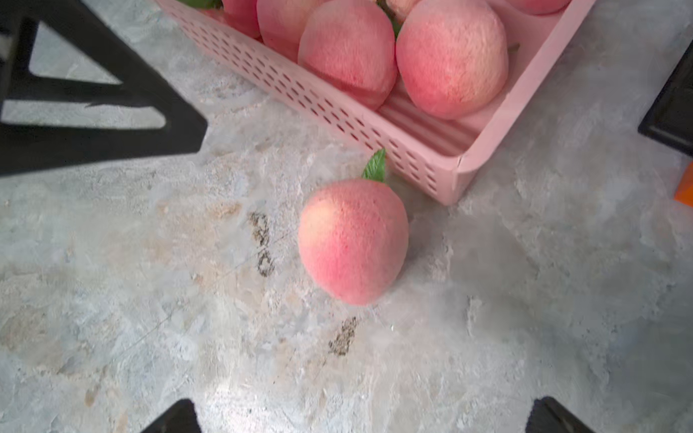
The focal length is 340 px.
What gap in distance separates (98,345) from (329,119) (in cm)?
26.9

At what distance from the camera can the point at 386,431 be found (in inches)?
8.58

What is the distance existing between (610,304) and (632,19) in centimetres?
21.4

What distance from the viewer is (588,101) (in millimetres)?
252

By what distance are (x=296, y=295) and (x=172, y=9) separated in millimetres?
251

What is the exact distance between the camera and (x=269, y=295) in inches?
10.54

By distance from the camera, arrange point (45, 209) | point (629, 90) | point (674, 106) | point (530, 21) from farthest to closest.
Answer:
1. point (45, 209)
2. point (530, 21)
3. point (629, 90)
4. point (674, 106)

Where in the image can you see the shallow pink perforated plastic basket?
(310, 93)

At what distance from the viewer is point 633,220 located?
0.219 m

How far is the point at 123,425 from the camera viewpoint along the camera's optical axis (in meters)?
0.266

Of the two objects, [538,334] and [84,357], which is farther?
[84,357]

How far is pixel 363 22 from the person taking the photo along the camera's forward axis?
0.232 metres

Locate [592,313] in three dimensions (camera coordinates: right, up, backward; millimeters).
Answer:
(156, -58, -209)

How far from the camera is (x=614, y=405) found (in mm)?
193

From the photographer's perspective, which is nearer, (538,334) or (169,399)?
(538,334)

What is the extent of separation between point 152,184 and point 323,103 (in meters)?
0.200

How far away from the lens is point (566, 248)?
8.80 inches

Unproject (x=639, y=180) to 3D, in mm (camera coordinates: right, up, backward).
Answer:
(199, 22, -226)
